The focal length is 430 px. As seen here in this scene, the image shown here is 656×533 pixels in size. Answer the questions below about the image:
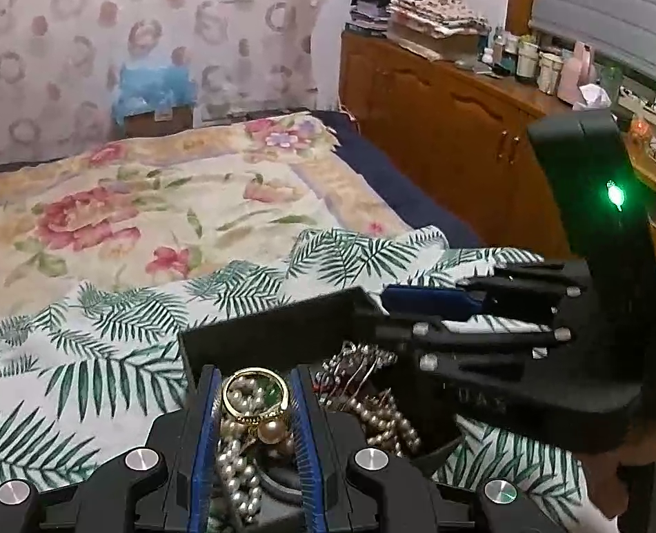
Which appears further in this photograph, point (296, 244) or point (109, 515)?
point (296, 244)

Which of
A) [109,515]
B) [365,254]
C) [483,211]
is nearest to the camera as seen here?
[109,515]

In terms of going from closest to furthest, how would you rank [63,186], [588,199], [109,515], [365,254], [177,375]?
[109,515], [588,199], [177,375], [365,254], [63,186]

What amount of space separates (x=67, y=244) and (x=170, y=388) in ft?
2.392

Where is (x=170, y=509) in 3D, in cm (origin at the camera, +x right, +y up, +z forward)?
(-2.8, -4.6, 6.7)

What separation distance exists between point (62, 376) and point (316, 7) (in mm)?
2077

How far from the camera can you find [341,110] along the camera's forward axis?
87.62 inches

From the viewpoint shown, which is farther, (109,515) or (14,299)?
(14,299)

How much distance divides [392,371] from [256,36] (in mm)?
1937

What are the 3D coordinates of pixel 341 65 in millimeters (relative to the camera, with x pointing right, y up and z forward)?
(106, 1080, 2115)

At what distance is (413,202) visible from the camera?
109.4cm

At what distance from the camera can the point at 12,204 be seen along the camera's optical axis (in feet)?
2.991

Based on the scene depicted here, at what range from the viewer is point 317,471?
3.22 inches

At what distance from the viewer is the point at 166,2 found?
1522 mm

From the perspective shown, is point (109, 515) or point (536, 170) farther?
point (536, 170)

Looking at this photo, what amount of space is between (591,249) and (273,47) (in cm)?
206.3

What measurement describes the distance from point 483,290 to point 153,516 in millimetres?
185

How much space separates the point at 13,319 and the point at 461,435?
0.752m

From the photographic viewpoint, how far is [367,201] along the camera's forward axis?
1.064 metres

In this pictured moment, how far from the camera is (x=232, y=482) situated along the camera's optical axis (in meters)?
0.201

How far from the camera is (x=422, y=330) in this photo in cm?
17.1

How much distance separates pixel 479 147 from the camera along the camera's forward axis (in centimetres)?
148.0

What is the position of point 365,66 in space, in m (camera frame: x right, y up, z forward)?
(0.217, 0.982, 1.939)
